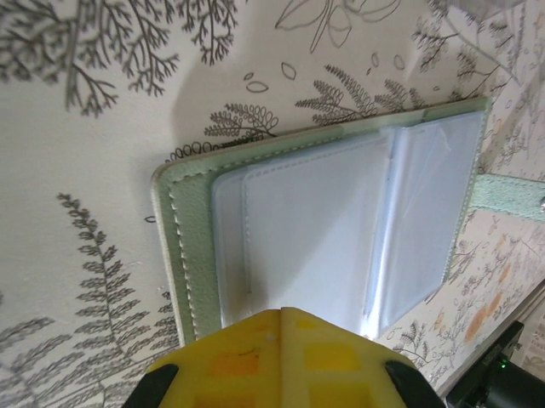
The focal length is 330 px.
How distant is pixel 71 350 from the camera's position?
0.073 metres

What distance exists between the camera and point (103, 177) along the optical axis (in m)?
0.065

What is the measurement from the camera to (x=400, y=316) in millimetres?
168

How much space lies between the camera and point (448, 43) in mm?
124

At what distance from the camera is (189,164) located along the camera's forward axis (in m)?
0.074

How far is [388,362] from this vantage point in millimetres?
63

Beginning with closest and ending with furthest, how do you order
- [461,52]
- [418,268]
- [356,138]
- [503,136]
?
[356,138], [461,52], [418,268], [503,136]

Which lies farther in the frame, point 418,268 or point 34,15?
point 418,268

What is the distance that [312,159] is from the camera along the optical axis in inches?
3.70

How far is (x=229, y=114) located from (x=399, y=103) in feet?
0.228

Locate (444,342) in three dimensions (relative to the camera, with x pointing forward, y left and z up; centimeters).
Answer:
(26.3, -13.6, -11.0)

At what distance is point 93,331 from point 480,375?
433 millimetres

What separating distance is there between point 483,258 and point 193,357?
0.833 feet

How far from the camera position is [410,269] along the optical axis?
158mm

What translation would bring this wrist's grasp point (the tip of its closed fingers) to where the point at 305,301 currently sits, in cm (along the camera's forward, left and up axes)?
(1.9, -0.8, 0.1)

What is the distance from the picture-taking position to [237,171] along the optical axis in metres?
0.081

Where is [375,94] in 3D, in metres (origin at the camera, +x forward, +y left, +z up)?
(0.108, -0.033, 0.036)

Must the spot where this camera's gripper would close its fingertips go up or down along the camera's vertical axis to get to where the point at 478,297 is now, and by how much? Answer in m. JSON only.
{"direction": "down", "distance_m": 0.045}

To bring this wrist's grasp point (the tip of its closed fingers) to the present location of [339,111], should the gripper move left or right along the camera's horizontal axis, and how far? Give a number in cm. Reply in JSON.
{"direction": "right", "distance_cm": 1.7}

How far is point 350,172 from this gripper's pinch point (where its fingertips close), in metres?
0.052

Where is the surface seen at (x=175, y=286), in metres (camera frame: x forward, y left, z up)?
(0.082, 0.025, -0.020)

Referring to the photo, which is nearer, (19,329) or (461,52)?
(19,329)

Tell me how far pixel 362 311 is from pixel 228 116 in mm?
106

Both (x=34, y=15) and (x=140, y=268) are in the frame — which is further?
(x=140, y=268)

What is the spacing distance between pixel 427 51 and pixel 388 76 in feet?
0.075

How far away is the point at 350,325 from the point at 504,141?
0.148 meters

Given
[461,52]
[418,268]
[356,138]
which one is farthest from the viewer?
[418,268]
